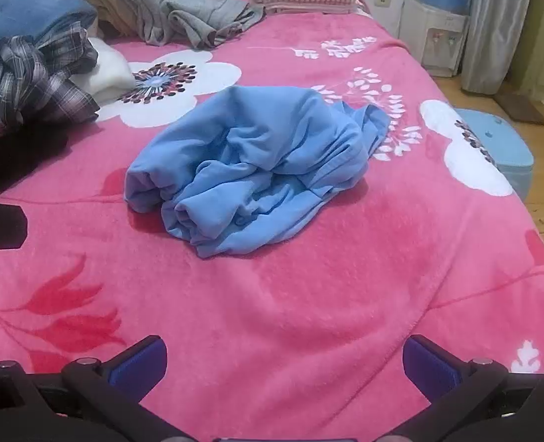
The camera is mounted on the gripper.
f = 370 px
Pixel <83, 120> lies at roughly forty centimetres from the camera.
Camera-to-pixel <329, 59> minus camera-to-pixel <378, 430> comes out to thirty-three centimetres.
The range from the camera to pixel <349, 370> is twenty-three centimetres.
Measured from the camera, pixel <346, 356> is twenty-three centimetres away.
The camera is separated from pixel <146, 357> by eleven centimetres.
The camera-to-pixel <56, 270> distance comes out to twenty-nine centimetres.
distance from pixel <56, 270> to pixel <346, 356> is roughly twenty-six centimetres
